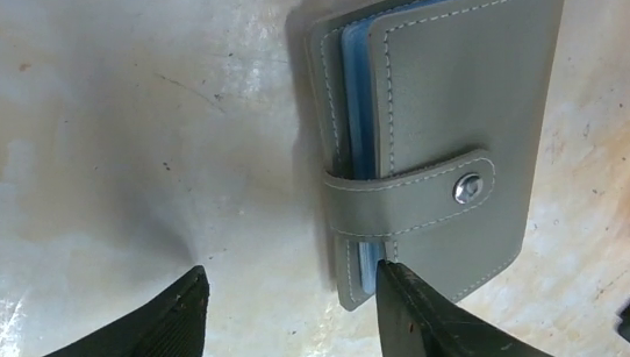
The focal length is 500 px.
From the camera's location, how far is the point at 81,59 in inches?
4.43

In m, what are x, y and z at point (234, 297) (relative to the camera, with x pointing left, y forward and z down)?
(0.027, 0.166, 0.040)

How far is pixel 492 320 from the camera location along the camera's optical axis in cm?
25.2

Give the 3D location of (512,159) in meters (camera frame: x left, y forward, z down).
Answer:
(-0.063, 0.164, -0.006)

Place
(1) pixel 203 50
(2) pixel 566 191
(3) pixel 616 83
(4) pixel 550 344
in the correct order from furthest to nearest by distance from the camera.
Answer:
1. (4) pixel 550 344
2. (2) pixel 566 191
3. (3) pixel 616 83
4. (1) pixel 203 50

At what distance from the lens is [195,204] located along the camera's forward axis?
0.143 metres

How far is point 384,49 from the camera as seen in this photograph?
121 millimetres

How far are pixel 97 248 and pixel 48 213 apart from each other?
0.054 feet

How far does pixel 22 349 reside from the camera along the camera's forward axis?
0.452 feet

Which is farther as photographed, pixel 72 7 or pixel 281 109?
pixel 281 109

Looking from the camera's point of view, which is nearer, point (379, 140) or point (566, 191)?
point (379, 140)

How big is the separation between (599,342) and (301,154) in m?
0.289

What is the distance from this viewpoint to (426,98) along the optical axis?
0.435 ft

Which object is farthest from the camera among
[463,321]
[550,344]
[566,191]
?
[550,344]

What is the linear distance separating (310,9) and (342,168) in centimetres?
4.3

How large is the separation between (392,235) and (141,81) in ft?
0.261

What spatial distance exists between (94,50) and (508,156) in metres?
0.123

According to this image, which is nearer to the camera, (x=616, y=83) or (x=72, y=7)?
(x=72, y=7)

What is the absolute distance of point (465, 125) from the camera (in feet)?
0.471

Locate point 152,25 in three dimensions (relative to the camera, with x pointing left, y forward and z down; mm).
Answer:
(37, 116, -35)

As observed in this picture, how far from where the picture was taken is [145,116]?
0.410 feet

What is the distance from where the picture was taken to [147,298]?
150 mm

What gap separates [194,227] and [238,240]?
1.6cm
